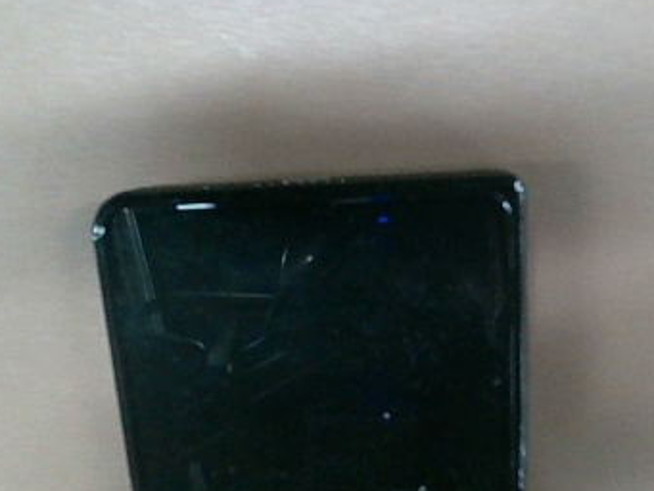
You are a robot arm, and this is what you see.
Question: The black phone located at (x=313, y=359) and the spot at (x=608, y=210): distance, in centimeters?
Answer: 6 centimetres.

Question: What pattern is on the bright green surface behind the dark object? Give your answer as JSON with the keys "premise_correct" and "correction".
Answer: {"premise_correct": false, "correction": "The surface is not bright green; it is a plain pinkish-beige or light brown."}

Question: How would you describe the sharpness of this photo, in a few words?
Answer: Somewhat blurry and grainy

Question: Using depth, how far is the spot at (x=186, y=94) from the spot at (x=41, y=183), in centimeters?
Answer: 3 centimetres.

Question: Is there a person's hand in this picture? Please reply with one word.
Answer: No

